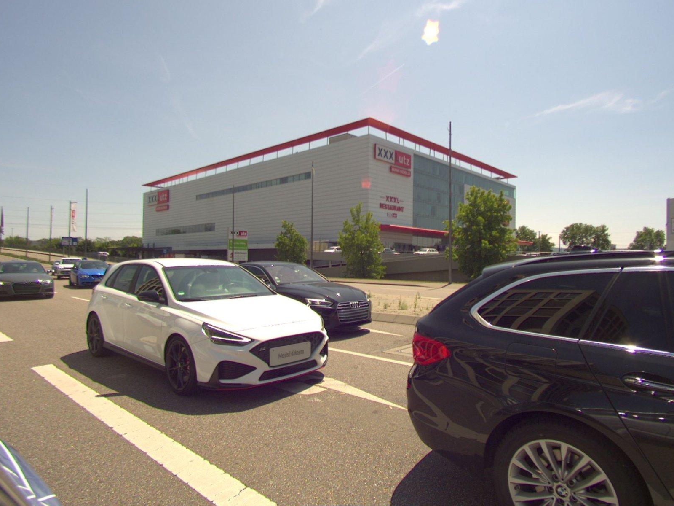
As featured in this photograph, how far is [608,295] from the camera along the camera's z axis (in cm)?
193

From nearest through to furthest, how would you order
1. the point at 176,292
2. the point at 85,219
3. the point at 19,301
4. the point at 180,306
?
the point at 180,306 → the point at 176,292 → the point at 19,301 → the point at 85,219

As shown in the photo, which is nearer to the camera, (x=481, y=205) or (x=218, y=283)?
(x=218, y=283)

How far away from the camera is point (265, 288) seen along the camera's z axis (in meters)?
5.99

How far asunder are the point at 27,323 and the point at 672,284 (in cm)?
1182

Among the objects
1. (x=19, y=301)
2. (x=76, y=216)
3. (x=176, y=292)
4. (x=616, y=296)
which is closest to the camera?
(x=616, y=296)

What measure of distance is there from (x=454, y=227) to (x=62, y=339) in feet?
104

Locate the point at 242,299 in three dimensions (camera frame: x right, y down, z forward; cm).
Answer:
(-113, 54, 509)

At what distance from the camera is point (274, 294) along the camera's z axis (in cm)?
594

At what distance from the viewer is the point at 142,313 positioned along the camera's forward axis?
514 cm

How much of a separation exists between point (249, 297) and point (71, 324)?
6.83 m

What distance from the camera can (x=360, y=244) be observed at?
41.6 metres

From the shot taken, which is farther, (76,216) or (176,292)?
(76,216)

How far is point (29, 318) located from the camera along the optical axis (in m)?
10.7

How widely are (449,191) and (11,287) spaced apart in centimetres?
2549

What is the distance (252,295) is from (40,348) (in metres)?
4.24

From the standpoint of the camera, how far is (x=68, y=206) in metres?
75.4

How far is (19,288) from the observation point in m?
15.5

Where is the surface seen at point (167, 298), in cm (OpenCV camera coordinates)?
(-196, 51, 493)

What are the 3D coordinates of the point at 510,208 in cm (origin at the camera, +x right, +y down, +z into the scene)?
(1359, -336, 3251)

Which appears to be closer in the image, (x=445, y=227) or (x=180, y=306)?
(x=180, y=306)

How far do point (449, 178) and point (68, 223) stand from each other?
71.3 metres

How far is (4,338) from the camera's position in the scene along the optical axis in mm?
7894
